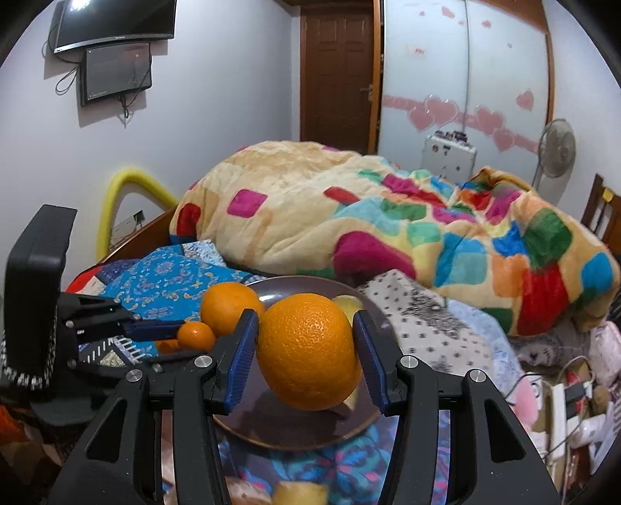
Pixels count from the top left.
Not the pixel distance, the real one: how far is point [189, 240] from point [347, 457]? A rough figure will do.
0.66 m
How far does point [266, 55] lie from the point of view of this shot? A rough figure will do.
1.63 m
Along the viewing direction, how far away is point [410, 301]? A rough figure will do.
0.30 m
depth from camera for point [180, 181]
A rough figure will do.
1.34 m
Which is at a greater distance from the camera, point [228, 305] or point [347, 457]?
point [228, 305]
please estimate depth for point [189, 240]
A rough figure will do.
0.65 m
